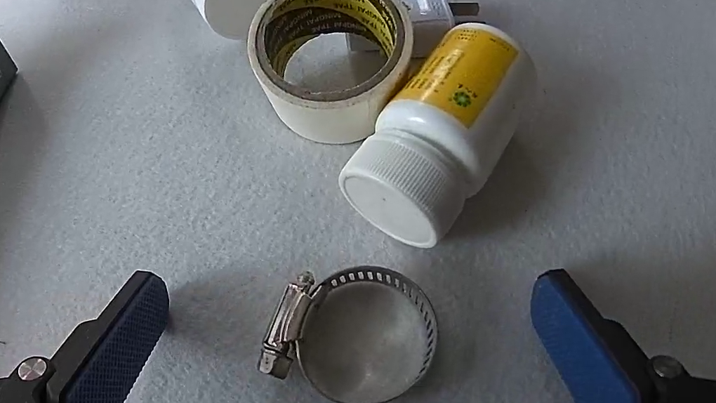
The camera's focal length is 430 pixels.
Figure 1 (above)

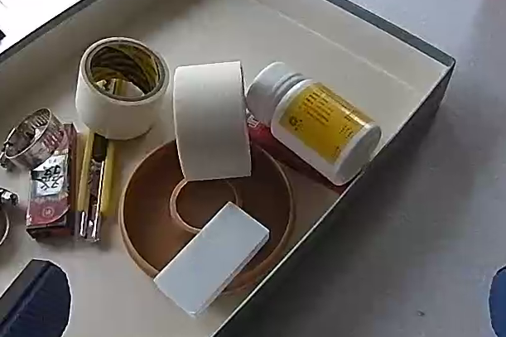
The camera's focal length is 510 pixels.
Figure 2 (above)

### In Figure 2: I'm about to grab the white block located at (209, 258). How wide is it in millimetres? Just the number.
24

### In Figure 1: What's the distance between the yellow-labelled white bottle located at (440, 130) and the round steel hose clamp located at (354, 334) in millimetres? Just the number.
56

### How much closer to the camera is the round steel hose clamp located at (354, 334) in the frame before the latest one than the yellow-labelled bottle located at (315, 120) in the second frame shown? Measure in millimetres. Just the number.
127

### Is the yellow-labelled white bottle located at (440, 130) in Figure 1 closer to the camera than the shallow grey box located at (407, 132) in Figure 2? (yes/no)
yes

